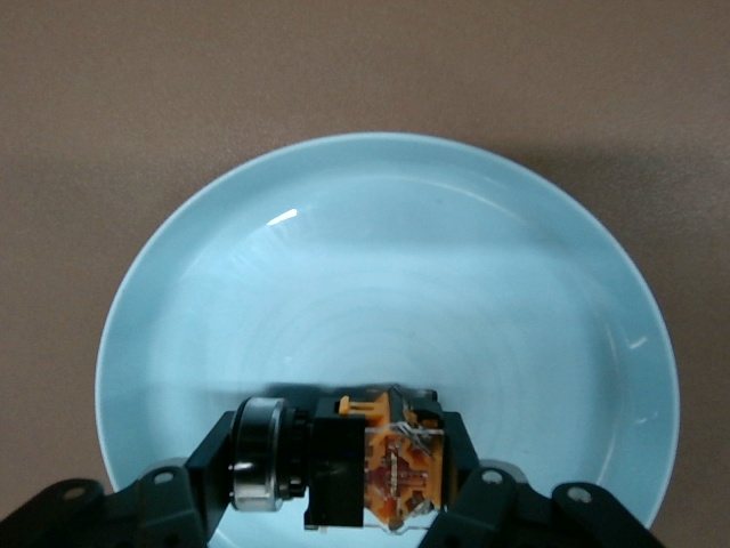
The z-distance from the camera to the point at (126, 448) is 15.0 cm.
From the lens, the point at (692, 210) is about 14.1 cm away.
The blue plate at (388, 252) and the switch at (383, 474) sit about 6.8 cm from each other.
